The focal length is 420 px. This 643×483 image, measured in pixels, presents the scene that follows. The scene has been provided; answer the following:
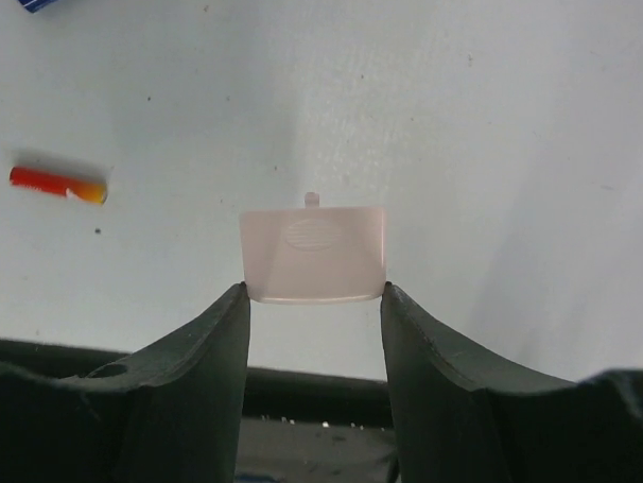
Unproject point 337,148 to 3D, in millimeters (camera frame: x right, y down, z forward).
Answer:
(9, -51, 226)

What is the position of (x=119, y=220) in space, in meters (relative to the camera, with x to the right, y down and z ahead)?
(-0.111, -0.012, 0.227)

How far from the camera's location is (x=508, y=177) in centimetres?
24.6

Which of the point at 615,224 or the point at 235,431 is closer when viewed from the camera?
the point at 235,431

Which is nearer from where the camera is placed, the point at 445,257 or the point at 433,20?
the point at 433,20

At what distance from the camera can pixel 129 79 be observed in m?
0.200

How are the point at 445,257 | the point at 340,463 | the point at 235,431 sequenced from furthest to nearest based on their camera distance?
the point at 340,463 > the point at 445,257 > the point at 235,431

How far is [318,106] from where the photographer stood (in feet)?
0.711

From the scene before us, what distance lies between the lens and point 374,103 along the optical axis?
21.9 centimetres

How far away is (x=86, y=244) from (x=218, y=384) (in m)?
0.176

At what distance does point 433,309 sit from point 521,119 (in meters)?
0.129

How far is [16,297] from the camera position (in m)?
0.237

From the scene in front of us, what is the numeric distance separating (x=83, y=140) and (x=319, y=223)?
14.4cm

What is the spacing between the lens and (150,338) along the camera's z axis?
0.847 feet

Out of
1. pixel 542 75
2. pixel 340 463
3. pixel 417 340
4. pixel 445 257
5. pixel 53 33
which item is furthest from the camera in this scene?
pixel 340 463

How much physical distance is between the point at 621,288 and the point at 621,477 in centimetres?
31.7

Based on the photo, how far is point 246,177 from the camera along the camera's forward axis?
22.7cm

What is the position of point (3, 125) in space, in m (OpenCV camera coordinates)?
(-0.156, -0.057, 0.201)

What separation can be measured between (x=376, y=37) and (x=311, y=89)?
0.133ft

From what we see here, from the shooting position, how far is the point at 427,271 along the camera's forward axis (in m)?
0.266

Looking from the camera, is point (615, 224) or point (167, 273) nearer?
point (167, 273)

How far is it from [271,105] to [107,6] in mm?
85

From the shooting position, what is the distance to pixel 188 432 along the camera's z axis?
74 mm
